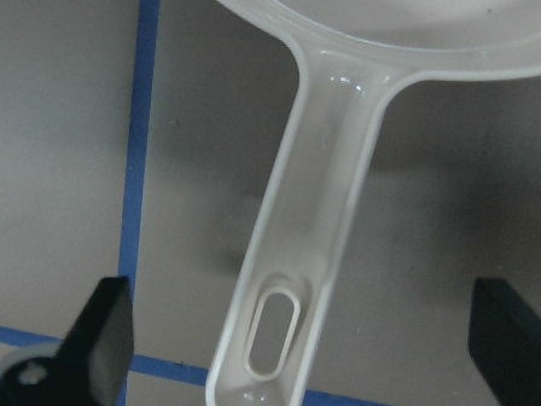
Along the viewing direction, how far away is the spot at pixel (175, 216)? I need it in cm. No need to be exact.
28 centimeters

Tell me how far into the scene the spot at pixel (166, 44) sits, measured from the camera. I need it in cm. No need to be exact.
27 centimeters

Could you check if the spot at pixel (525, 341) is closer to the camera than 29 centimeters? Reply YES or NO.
YES

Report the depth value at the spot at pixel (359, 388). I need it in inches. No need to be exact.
11 inches

